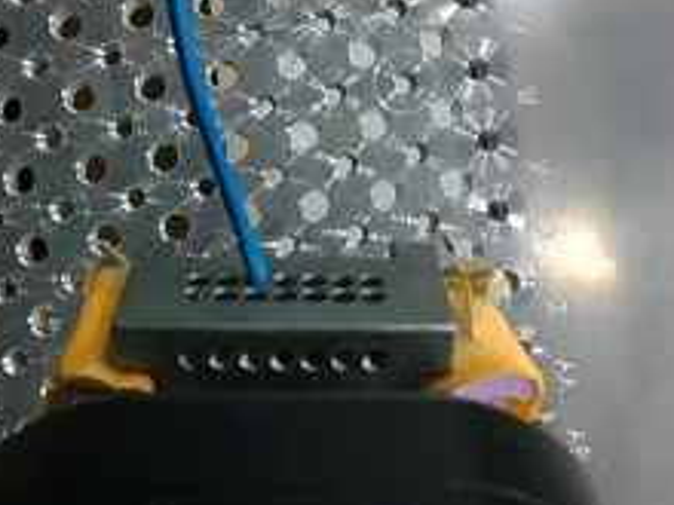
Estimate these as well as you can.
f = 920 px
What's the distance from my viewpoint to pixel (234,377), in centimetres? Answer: 11.5 cm.
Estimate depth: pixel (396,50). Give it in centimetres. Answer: 26.6 cm.
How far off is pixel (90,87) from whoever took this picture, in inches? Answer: 10.3 in.
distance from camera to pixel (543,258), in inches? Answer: 10.9 in.
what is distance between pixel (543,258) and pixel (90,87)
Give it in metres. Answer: 0.141 m.
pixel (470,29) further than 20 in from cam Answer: No.
